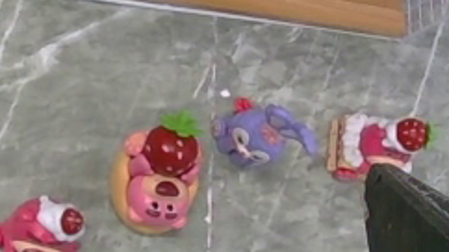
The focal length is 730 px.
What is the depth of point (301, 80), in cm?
51.6
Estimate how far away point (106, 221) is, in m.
0.44
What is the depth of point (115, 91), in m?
0.46
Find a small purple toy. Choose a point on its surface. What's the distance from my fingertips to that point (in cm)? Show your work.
Where the fingertips would meet: at (157, 176), depth ≈ 14.9 cm
Small purple toy: at (253, 136), depth ≈ 43.6 cm
Forward = object depth − fingertip depth = 43.6 − 14.9 = 28.7 cm
Right of the fingertips ≈ 4.6 cm
Down from the fingertips ≈ 1.0 cm
Total distance = √(forward² + right² + down²) = √(28.7² + 4.6² + 1.0²) = 29.1 cm
